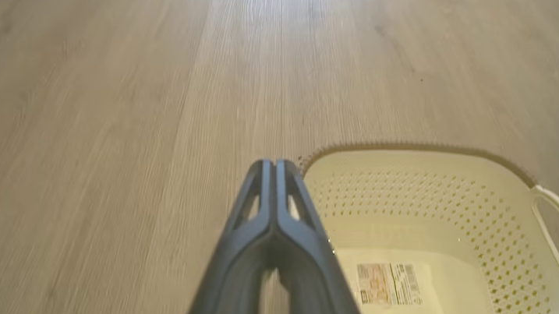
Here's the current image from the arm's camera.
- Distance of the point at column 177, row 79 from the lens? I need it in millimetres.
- roughly 775mm
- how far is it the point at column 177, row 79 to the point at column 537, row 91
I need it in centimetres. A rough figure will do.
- roughly 77cm
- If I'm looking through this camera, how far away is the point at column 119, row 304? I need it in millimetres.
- roughly 510mm
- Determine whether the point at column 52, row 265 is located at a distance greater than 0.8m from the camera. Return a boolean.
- false
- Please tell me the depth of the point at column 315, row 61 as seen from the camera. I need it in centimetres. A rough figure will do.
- roughly 83cm
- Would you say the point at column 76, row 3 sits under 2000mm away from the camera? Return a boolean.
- true
